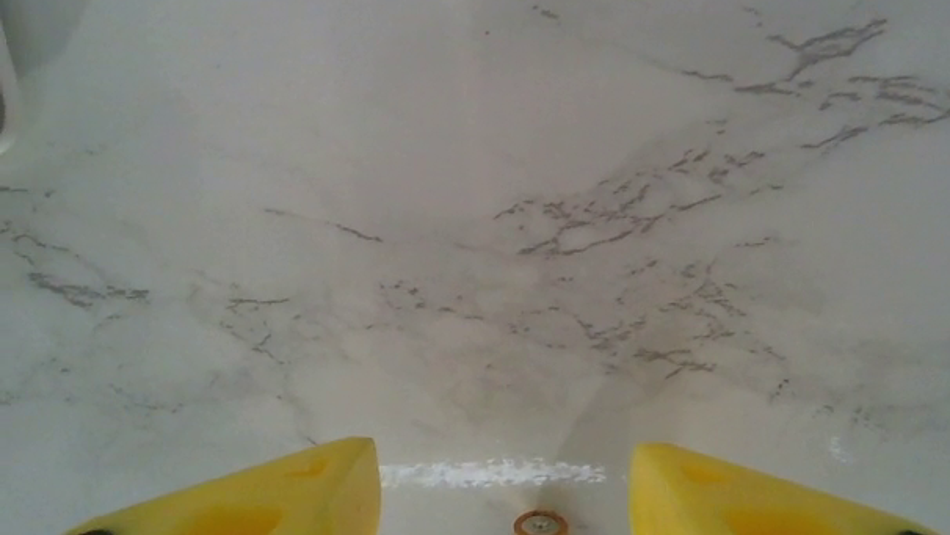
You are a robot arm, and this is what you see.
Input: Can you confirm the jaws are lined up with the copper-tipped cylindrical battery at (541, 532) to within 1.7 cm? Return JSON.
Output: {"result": false}
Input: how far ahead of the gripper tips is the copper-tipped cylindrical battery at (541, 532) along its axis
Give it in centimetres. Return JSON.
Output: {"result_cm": 1.2}
